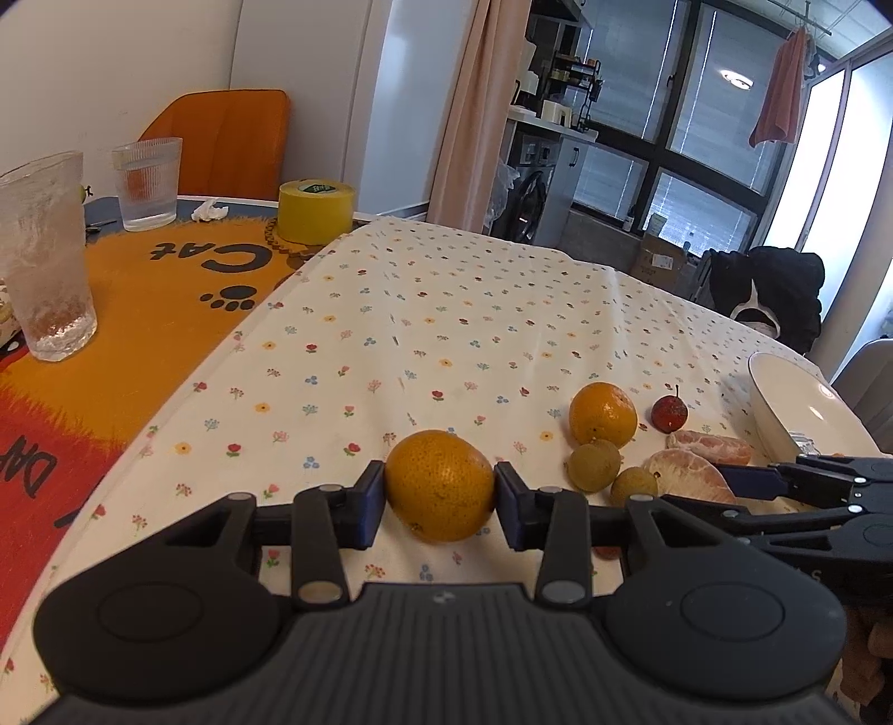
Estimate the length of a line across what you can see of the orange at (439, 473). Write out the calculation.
Physical size ≈ 3.8 cm
Endpoints: (439, 430), (439, 541)
Size in pixels = 541 - 430 = 111 px
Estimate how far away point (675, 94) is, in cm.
190.9
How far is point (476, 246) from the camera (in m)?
0.451
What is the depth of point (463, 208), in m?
1.174
